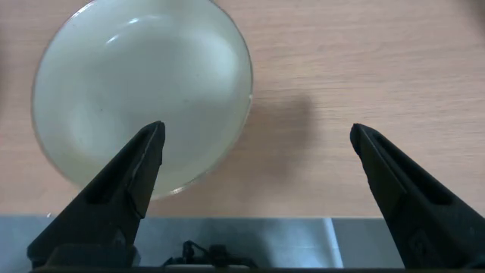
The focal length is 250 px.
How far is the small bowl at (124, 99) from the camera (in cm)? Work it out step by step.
Actual size ≈ 15.5 cm
Endpoints: (32, 99), (251, 99)
Size in the image = 251 - 32 = 219 px
Depth = focal length · actual size / size in the image = 250 · 15.5 / 219 = 17.7 cm
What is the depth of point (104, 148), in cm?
18.3
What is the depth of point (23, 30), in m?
0.224
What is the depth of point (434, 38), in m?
0.185
